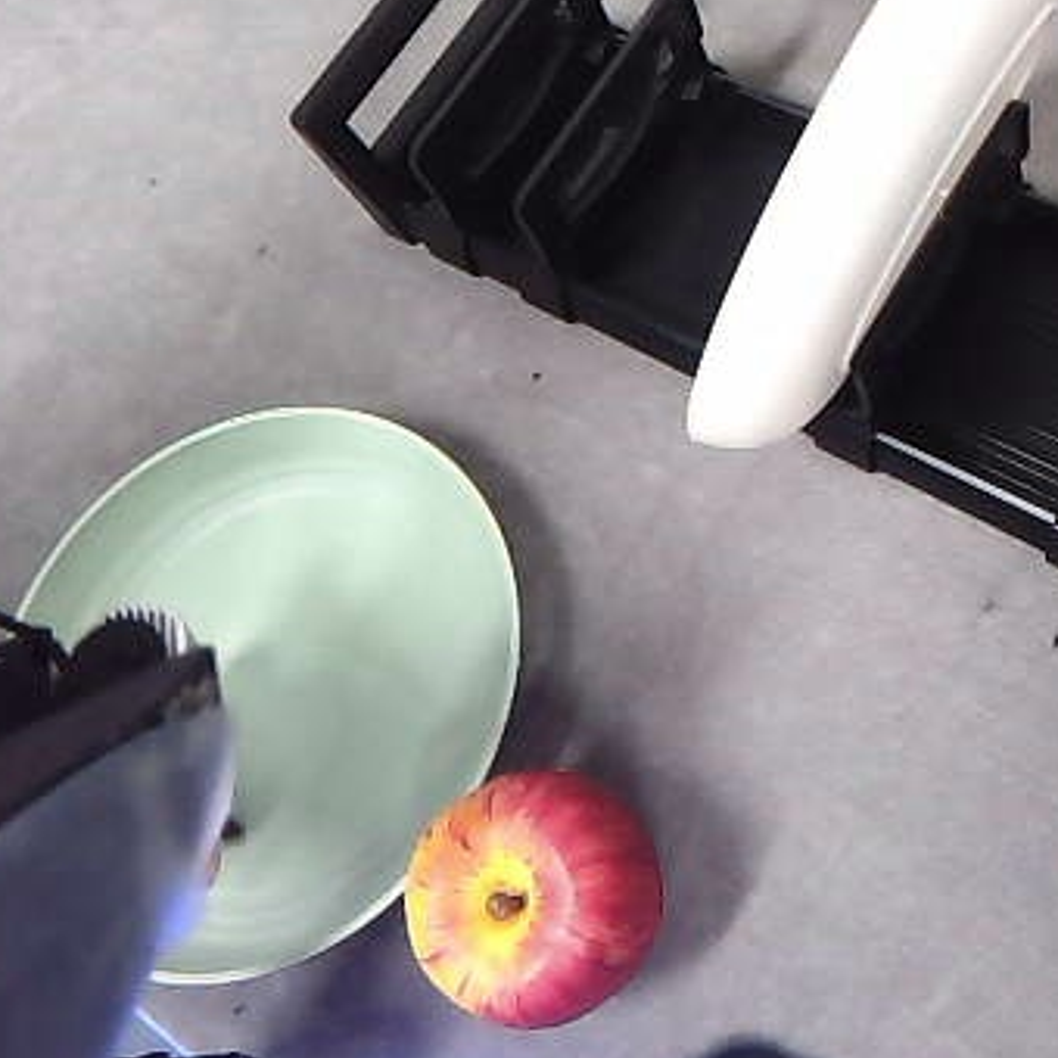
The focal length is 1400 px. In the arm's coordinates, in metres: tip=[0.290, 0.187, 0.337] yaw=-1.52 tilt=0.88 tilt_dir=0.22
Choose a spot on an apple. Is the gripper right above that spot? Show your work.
Apple: pixel (533, 882)
Where the gripper would land: (940, 1016)
Gap right in the image ≈ -0.107 m
Gap up in the image ≈ 0.030 m
Image right, in the arm's axes = (cos(yaw), sin(yaw)) = (cos(-1.52), sin(-1.52)) = (0.051, -0.999)
Image up, in the arm's axes = (-sin(yaw), cos(yaw)) = (0.999, 0.051)
Move = gap right * image right + gap up * image up = -0.107 * (0.051, -0.999) + 0.030 * (0.999, 0.051) = (0.025, 0.108) m
Goal = tip + move = (0.290, 0.187) + (0.025, 0.108) = (0.315, 0.295) m
Distance to move = sqrt(0.025^2 + 0.108^2) = 0.111 m
Lined up (within 0.02 m)? 0.111 >= 0.02, so no
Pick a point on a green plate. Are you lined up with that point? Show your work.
Green plate: pixel (318, 546)
Where the gripper would land: (940, 1016)
Gap right in the image ≈ -0.218 m
Gap up in the image ≈ 0.163 m
Image right, in the arm's axes = (cos(yaw), sin(yaw)) = (cos(-1.52), sin(-1.52)) = (0.051, -0.999)
Image up, in the arm's axes = (-sin(yaw), cos(yaw)) = (0.999, 0.051)
Move = gap right * image right + gap up * image up = -0.218 * (0.051, -0.999) + 0.163 * (0.999, 0.051) = (0.152, 0.226) m
Goal = tip + move = (0.290, 0.187) + (0.152, 0.226) = (0.442, 0.413) m
Distance to move = sqrt(0.152^2 + 0.226^2) = 0.272 m
Lined up (within 0.02 m)? 0.272 >= 0.02, so no
